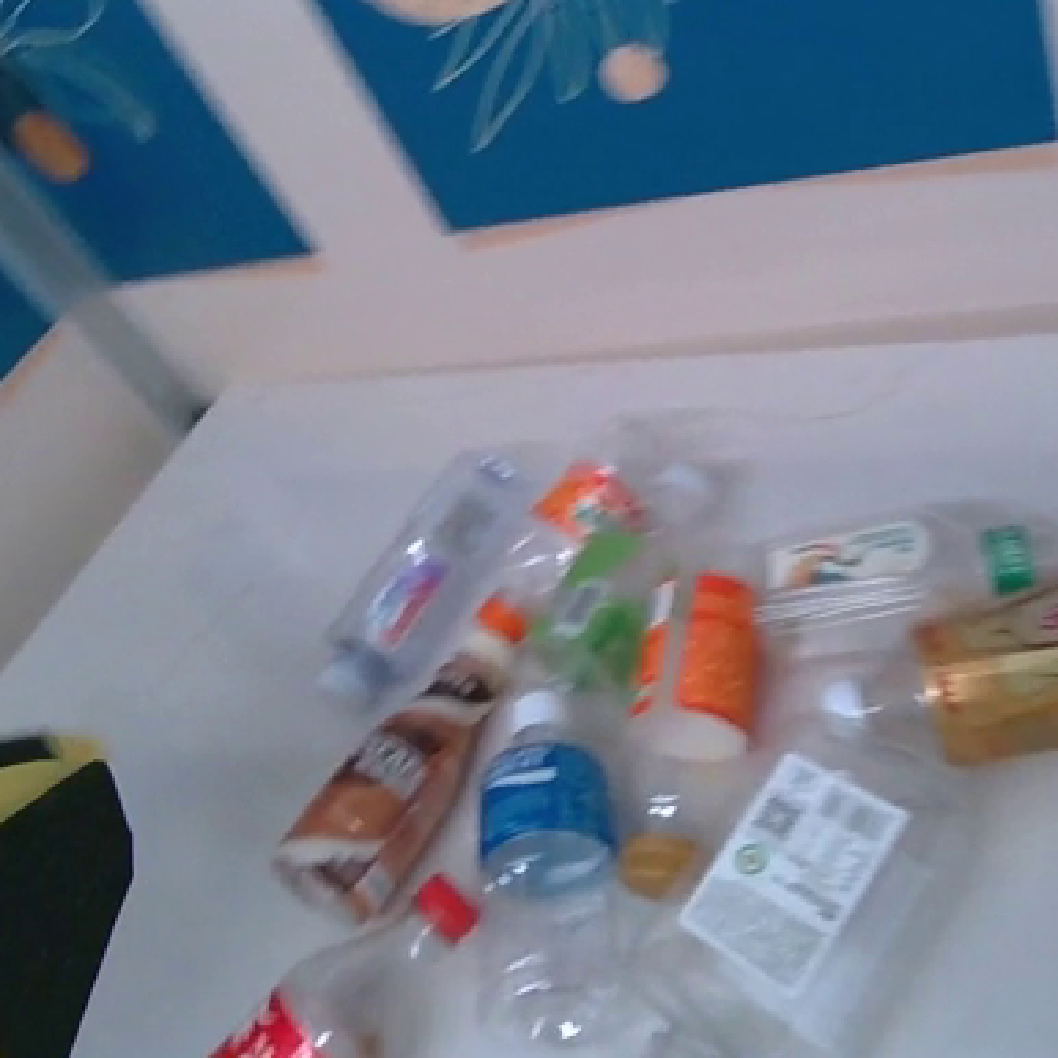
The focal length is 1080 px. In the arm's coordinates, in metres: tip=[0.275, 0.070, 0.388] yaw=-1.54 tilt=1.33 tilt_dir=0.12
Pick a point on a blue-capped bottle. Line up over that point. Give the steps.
Blue-capped bottle: at (546, 818)
Spot straight below the gripper: below the picture
Offset right in the picture ~ -0.169 m
Offset up in the picture ~ 0.195 m
Picture right, in the arm's axes = (cos(yaw), sin(yaw)) = (cos(-1.54), sin(-1.54)) = (0.031, -1.000)
Picture up, in the arm's axes = (-sin(yaw), cos(yaw)) = (1.000, 0.031)
Move = offset right * picture right + offset up * picture up = -0.169 * (0.031, -1.000) + 0.195 * (1.000, 0.031) = (0.190, 0.175) m
Goal = tip + move = (0.275, 0.070) + (0.190, 0.175) = (0.465, 0.245) m
Distance to move = sqrt(0.190**2 + 0.175**2) = 0.258 m
Lined up to begin with (within 0.02 m)? 0.258 >= 0.02, so no
